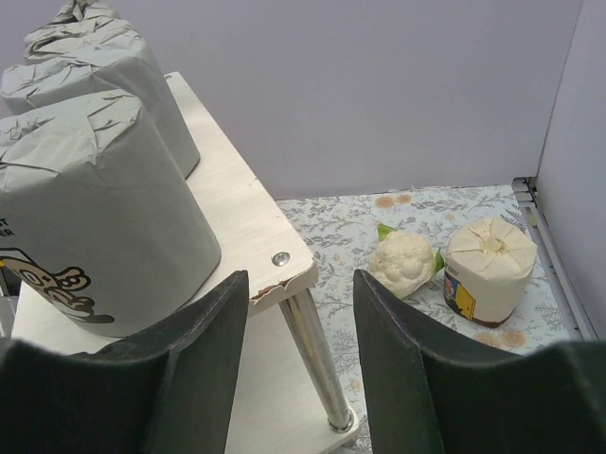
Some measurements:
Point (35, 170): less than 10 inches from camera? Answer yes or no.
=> yes
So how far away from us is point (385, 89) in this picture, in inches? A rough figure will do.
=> 26 inches
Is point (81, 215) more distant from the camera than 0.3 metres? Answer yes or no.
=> no
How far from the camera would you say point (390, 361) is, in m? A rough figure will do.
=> 0.09 metres
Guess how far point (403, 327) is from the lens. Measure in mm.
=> 88 millimetres
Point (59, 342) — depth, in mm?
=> 228 millimetres
